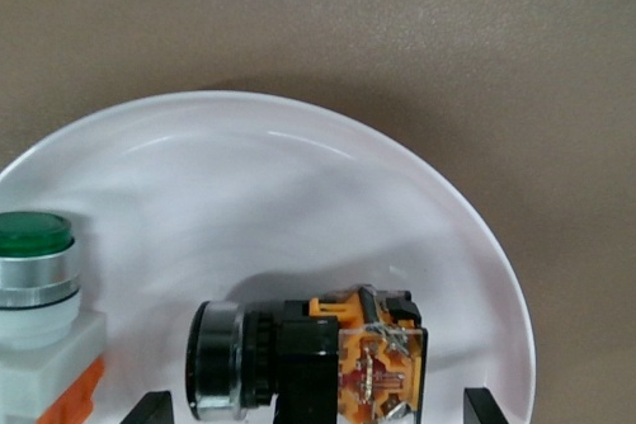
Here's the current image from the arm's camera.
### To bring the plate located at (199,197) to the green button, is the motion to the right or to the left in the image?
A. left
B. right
A

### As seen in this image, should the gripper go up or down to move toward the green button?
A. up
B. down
A

